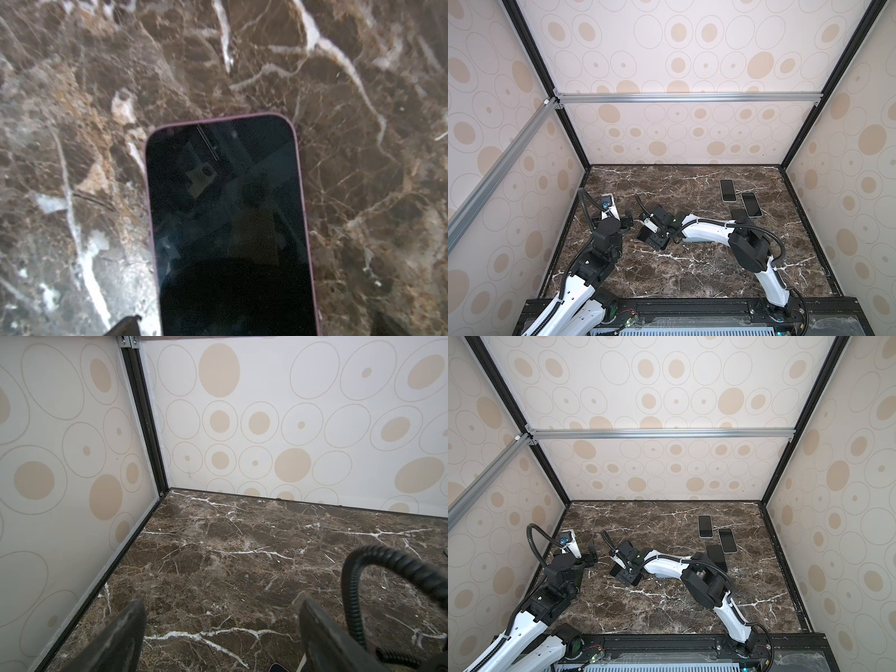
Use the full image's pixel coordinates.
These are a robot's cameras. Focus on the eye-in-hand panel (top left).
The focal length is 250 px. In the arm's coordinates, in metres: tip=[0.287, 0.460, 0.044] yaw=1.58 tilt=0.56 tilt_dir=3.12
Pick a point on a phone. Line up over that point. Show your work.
Phone: pixel (228, 236)
Spot straight below the gripper: (252, 305)
Error right in the image ≈ -0.012 m
Error up in the image ≈ 0.030 m
Image right, in the arm's axes = (cos(yaw), sin(yaw)) = (cos(1.58), sin(1.58)) = (-0.009, 1.000)
Image up, in the arm's axes = (-sin(yaw), cos(yaw)) = (-1.000, -0.009)
Move = error right · image right + error up · image up = -0.012 · (-0.009, 1.000) + 0.030 · (-1.000, -0.009) = (-0.030, -0.012) m
New position = tip + move = (0.287, 0.460) + (-0.030, -0.012) = (0.257, 0.448) m
Length of the move = √((-0.030)² + (-0.012)²) = 0.032 m
Lined up before moving (within 0.02 m)? 0.032 ≥ 0.02, so no
